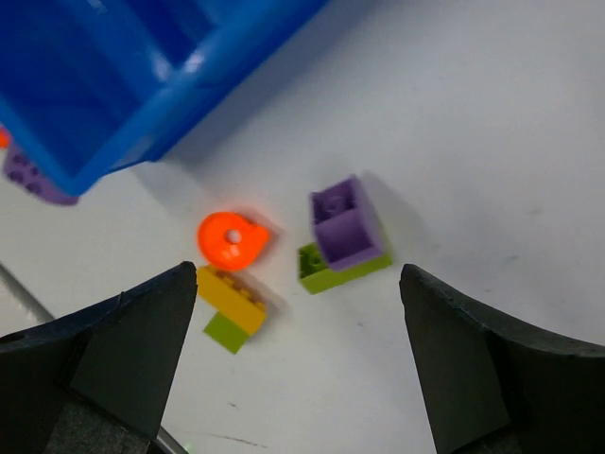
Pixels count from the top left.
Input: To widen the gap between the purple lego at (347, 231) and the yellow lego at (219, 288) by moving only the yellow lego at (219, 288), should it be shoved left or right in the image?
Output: left
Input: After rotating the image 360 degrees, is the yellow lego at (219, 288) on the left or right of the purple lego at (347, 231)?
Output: left
